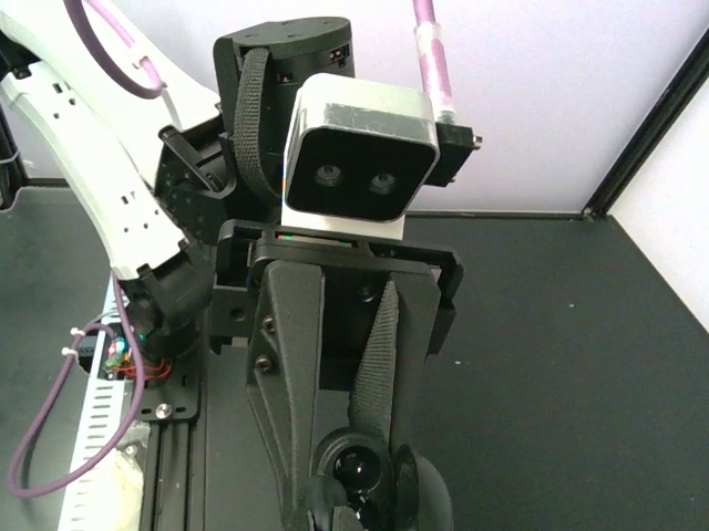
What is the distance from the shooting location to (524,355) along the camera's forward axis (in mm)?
650

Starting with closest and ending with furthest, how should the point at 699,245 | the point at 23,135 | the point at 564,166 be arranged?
1. the point at 23,135
2. the point at 699,245
3. the point at 564,166

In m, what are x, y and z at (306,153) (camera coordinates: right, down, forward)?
(-0.014, -0.033, 0.140)

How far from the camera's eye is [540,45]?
27.75 inches

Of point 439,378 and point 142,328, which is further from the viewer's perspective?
point 439,378

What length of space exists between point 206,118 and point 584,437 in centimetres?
54.5

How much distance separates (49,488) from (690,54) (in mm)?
975

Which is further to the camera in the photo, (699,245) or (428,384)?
(699,245)

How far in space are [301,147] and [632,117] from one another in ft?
2.837

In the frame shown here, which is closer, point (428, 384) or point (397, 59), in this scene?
point (428, 384)

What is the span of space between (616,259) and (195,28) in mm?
737

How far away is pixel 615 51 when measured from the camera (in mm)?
734

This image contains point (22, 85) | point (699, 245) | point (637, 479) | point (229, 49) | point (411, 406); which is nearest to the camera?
point (411, 406)

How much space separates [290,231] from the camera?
0.603 ft

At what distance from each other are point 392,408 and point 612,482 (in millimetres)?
512

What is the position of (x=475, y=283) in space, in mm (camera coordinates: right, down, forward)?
(177, 27, 727)

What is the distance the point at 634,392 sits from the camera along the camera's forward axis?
0.643 meters

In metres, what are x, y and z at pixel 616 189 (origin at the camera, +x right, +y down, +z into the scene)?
(0.476, -0.139, 0.918)

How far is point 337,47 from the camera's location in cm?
21.2

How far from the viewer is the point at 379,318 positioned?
0.173m

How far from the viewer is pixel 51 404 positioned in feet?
1.550

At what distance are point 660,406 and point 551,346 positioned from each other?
0.469 ft

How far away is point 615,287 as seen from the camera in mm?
782
